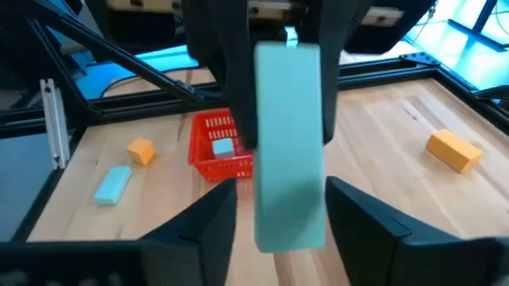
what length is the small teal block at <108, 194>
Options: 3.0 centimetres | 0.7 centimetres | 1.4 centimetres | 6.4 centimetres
6.4 centimetres
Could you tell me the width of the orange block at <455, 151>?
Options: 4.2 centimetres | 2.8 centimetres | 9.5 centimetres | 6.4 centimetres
4.2 centimetres
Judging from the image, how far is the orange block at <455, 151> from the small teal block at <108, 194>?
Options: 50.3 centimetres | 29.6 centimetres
50.3 centimetres
